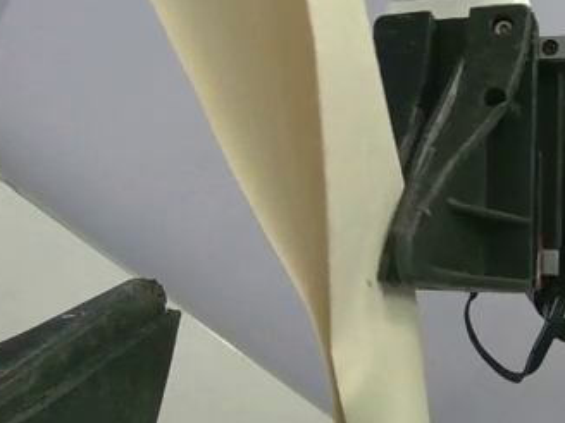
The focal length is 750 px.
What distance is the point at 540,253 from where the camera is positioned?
250 mm

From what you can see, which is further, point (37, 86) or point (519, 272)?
point (37, 86)

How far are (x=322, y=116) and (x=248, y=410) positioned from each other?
0.71 meters

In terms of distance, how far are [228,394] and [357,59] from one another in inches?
27.67

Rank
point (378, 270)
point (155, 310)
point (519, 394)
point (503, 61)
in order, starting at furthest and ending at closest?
point (519, 394), point (503, 61), point (378, 270), point (155, 310)

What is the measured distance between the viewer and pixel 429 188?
20.7cm

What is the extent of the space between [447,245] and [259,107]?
0.288ft

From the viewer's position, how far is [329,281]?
0.16 meters

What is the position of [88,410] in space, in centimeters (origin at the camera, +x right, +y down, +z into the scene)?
(-2.8, 3.0, 11.7)

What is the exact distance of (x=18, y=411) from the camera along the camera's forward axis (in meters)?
0.10

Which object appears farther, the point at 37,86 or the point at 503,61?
the point at 37,86

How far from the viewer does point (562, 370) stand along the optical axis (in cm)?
84.4

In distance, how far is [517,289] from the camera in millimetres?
235

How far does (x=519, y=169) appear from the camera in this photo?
24.5cm

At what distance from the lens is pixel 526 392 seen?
867 mm

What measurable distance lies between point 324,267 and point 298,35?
0.160 feet

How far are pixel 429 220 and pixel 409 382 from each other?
0.04 m

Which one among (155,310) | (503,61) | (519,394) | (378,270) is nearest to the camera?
(155,310)

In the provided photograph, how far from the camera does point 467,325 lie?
80.5 centimetres

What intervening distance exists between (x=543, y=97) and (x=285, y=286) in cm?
68.2

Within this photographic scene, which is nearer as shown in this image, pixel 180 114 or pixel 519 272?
pixel 519 272

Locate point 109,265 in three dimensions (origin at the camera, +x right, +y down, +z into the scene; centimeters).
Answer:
(-19.7, 6.3, 90.9)

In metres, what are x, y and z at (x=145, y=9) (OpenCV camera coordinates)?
(-0.153, -0.234, 0.894)
